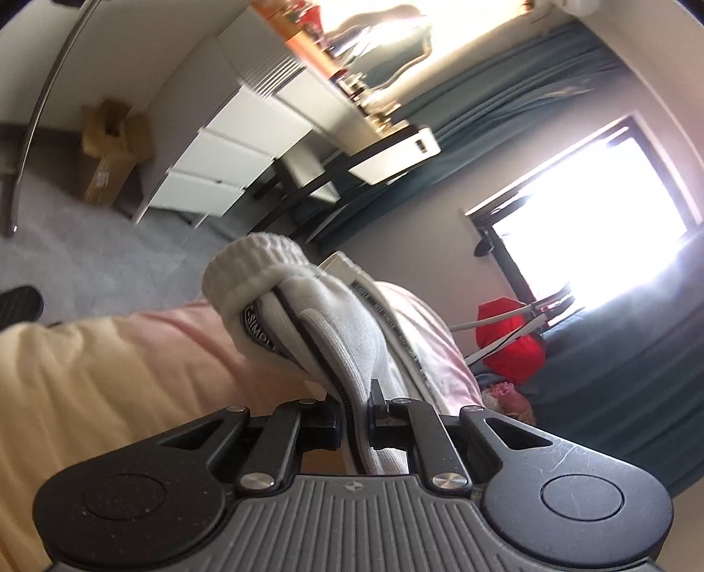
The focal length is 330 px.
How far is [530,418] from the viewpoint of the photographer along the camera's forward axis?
56.93 inches

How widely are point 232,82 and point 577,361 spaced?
1.922 meters

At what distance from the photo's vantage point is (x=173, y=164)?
2.698ft

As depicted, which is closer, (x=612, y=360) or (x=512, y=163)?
(x=612, y=360)

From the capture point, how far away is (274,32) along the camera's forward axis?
0.654m

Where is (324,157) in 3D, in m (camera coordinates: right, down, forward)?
(-0.163, -0.783, 1.614)

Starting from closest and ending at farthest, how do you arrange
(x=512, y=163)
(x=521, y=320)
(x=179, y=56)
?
(x=179, y=56) < (x=521, y=320) < (x=512, y=163)

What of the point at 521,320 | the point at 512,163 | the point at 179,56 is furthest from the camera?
the point at 512,163

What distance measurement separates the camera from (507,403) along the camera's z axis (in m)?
1.418

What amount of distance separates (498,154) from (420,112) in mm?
516

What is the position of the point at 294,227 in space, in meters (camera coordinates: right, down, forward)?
(-0.355, -0.461, 1.884)

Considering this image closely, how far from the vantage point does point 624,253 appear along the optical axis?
141.7cm

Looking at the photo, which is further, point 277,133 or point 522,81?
point 522,81

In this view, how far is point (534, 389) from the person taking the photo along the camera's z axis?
1.558m

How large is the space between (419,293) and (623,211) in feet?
4.562

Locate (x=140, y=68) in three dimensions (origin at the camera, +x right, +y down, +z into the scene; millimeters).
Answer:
(-715, -790, 698)

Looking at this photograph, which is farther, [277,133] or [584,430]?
[584,430]

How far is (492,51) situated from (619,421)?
2.291 metres

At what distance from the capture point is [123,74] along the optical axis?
0.674m

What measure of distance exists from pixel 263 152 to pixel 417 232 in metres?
1.110

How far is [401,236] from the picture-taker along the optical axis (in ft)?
6.270

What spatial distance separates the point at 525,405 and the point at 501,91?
5.730 ft

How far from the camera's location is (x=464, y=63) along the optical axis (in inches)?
57.87
